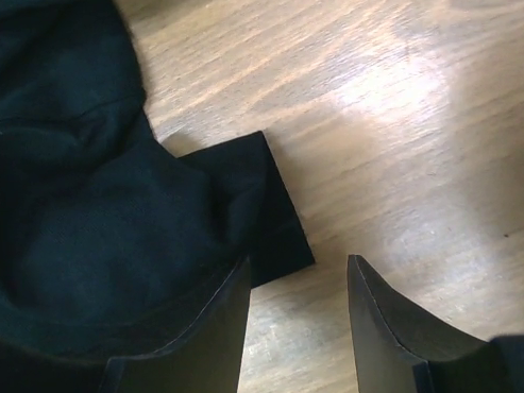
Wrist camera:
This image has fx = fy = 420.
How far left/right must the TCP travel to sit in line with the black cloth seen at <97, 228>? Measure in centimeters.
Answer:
I'd say 6.5 cm to the left.
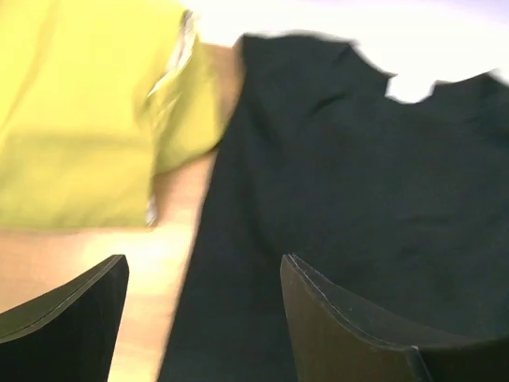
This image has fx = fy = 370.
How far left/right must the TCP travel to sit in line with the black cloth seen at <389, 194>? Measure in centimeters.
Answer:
I'd say 14.3 cm to the right.
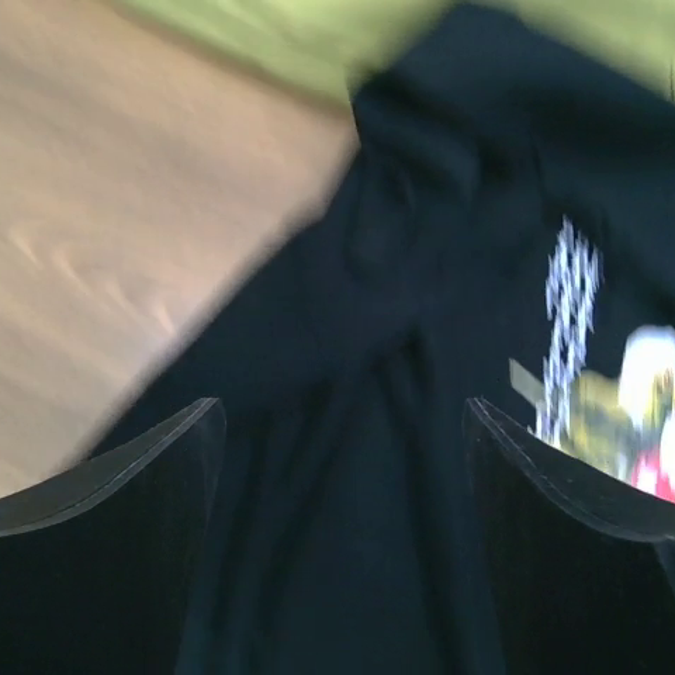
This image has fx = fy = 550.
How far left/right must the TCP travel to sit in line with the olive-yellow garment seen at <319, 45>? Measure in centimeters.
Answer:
I'd say 1.4 cm to the left.
